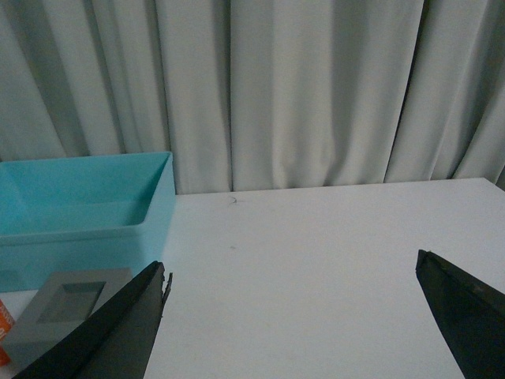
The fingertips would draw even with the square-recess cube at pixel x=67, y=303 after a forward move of 16 centimetres.
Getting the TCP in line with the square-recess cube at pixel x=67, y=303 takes 21 centimetres to the left and 20 centimetres down.
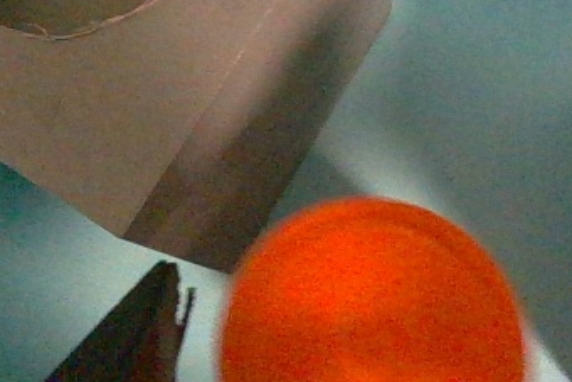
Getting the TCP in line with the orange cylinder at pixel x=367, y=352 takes 0 centimetres to the right and 1 centimetre down.
